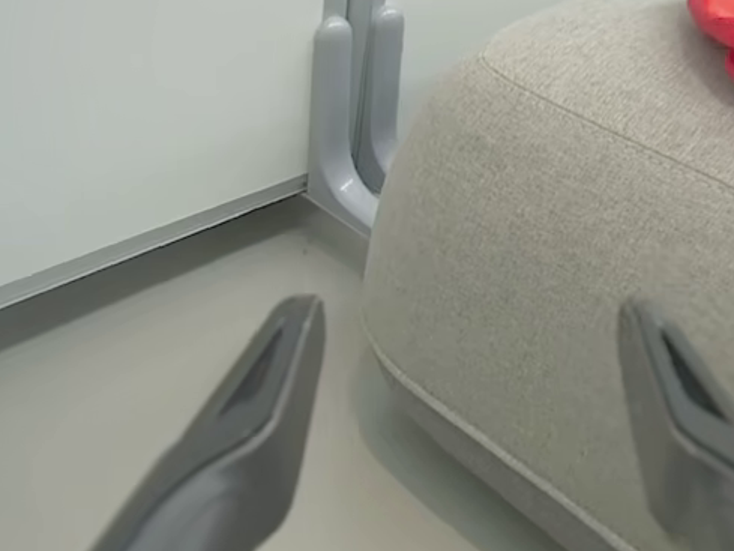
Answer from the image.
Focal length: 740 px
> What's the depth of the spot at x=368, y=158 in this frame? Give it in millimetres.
Depth: 779 millimetres.
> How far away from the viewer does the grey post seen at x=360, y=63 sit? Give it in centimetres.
It's roughly 71.6 centimetres from the lens.
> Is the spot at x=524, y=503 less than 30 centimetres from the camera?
nope
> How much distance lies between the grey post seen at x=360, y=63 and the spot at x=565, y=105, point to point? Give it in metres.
Close to 0.376 metres.
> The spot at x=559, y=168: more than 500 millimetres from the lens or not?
nope
